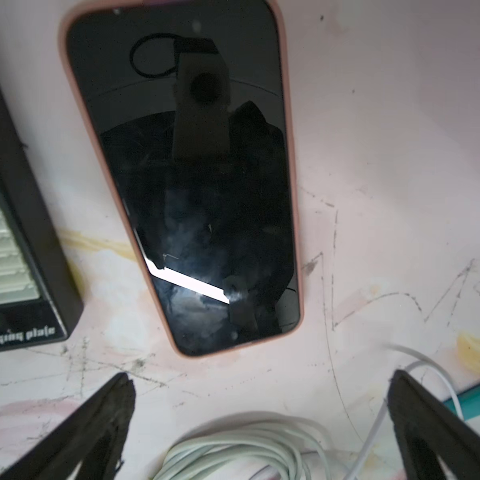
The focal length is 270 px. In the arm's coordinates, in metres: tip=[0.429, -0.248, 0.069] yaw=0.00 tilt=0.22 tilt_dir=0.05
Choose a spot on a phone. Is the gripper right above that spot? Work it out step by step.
Phone: at (176, 69)
Going straight down, the gripper lands at: (242, 302)
Offset right in the picture ≈ -0.019 m
Offset up in the picture ≈ 0.094 m
Picture right, in the arm's axes = (cos(yaw), sin(yaw)) = (cos(0.00), sin(0.00)) = (1.000, 0.000)
Picture up, in the arm's axes = (-sin(yaw), cos(yaw)) = (0.000, 1.000)
Move = offset right × picture right + offset up × picture up = -0.019 × (1.000, 0.000) + 0.094 × (0.000, 1.000) = (-0.019, 0.094) m
New position = tip + move = (0.429, -0.248) + (-0.019, 0.094) = (0.410, -0.154) m
Distance to move = √((-0.019)² + 0.094²) = 0.096 m
Lined up (within 0.02 m)? 0.096 ≥ 0.02, so no
